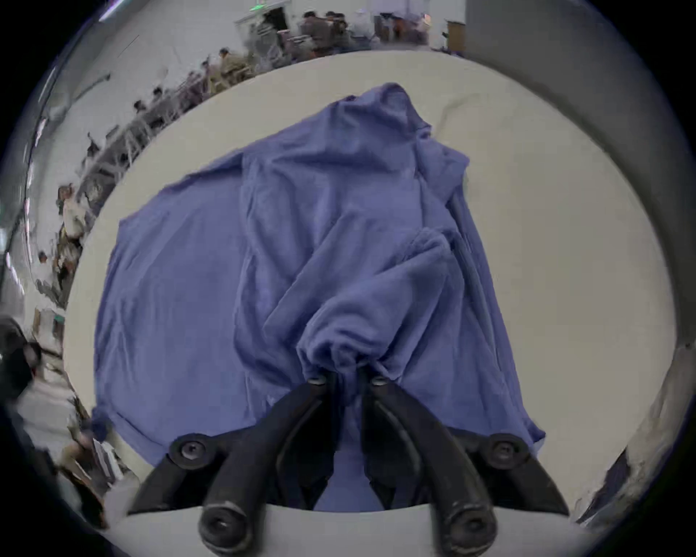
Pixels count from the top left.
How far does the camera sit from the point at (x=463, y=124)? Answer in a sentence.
It's roughly 18.5 cm from the lens.
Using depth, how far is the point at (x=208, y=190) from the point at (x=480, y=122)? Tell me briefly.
About 38.7 cm, straight-line.
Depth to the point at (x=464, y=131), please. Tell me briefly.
17.9 cm.
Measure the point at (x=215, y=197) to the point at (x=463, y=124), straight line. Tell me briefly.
Somewhere around 33.8 cm.
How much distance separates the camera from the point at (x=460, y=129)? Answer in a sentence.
That's 18.1 cm.
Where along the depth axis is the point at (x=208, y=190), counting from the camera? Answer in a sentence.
I'd estimate 23.0 cm.
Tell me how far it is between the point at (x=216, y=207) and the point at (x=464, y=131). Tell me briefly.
roughly 32.1 cm
